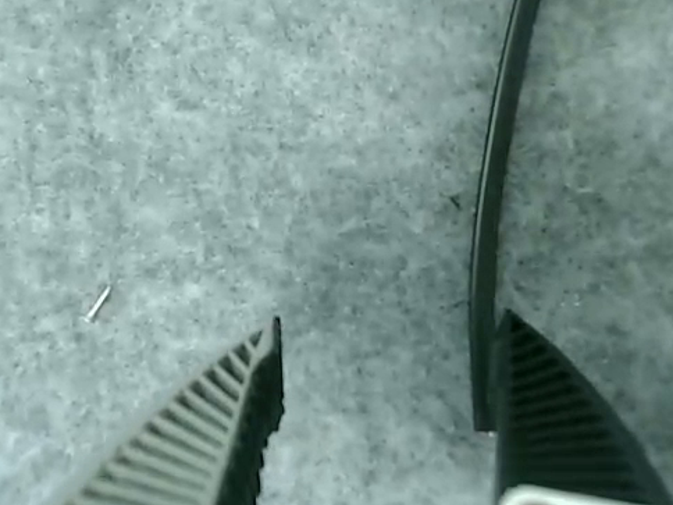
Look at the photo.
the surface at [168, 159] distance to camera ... 14.8 cm
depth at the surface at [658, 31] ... 13.5 cm
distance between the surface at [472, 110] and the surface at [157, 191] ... 7.5 cm
